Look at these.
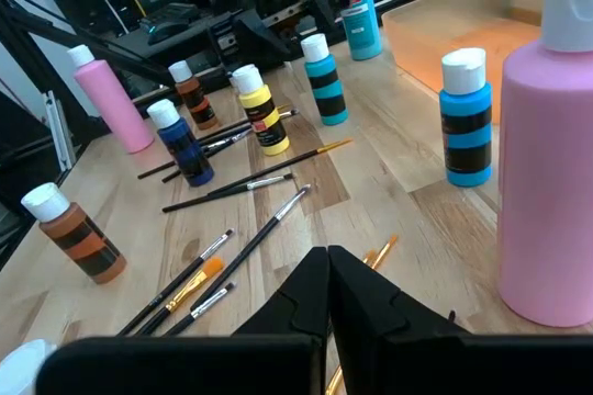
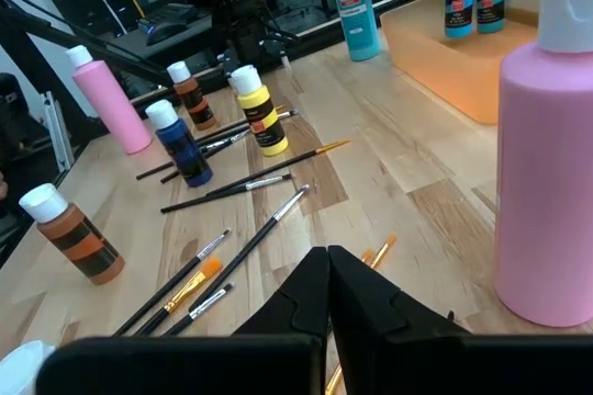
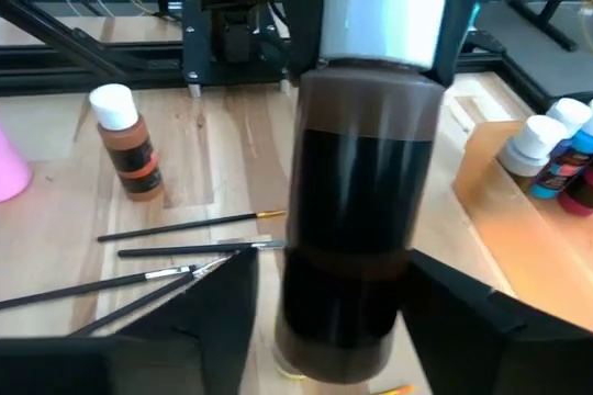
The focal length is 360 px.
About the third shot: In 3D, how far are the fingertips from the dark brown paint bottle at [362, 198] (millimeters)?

36

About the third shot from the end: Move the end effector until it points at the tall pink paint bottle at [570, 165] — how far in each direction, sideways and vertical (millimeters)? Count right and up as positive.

+88, +22

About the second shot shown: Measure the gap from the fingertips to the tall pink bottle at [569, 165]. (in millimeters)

94

